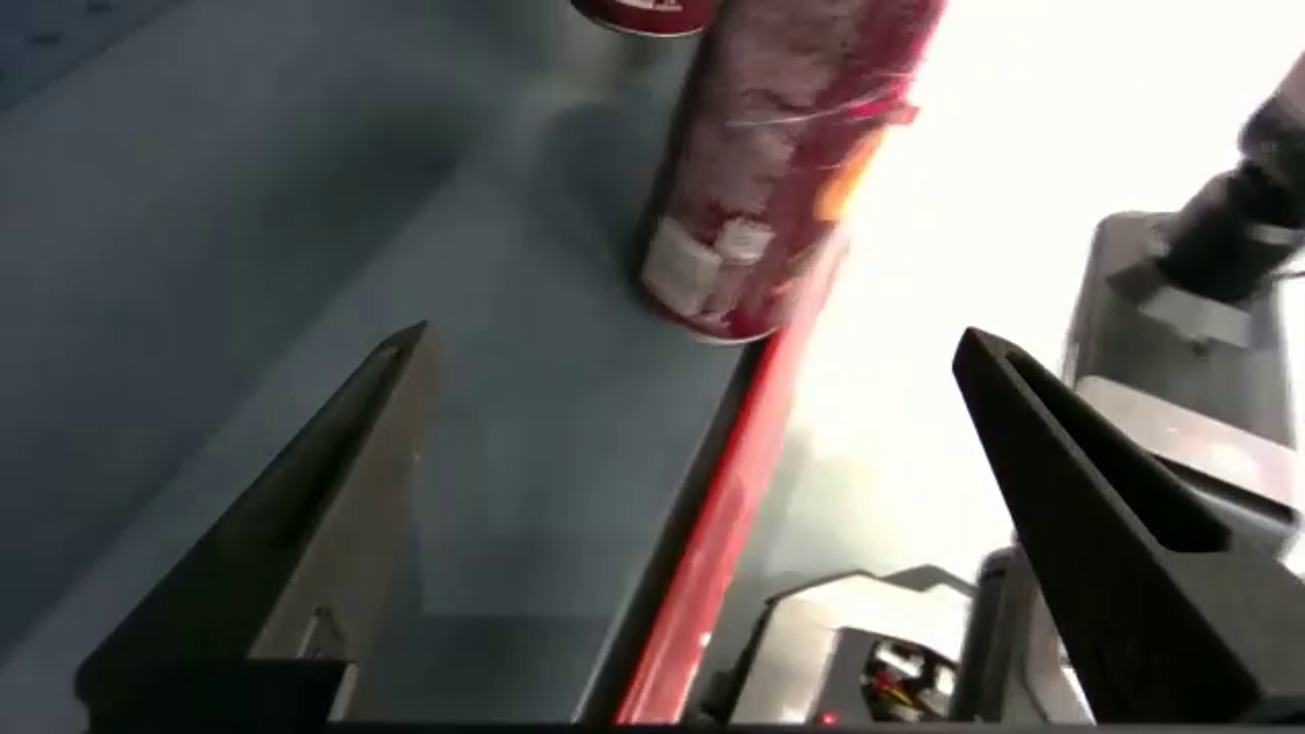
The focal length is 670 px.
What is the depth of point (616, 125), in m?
0.299
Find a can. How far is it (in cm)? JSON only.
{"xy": [796, 90], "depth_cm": 16.4}
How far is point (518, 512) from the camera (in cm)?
20.6
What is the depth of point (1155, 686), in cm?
7.6
